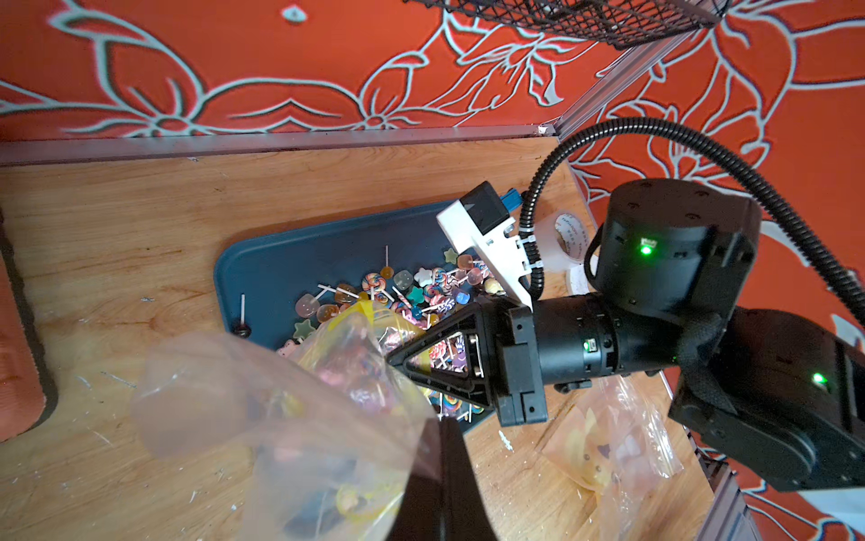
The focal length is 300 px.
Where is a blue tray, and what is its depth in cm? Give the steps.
Location: (275, 267)
Edge pixels: (219, 302), (443, 257)
Size in pixels = √((443 - 219)² + (302 - 257)²) = 228 px
Physical size ≈ 25.8 cm
Distance = focal length × physical size / size in pixels = 300 × 25.8 / 228 = 33.9 cm
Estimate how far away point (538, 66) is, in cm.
48.6
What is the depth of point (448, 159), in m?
0.488
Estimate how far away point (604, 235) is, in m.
0.199
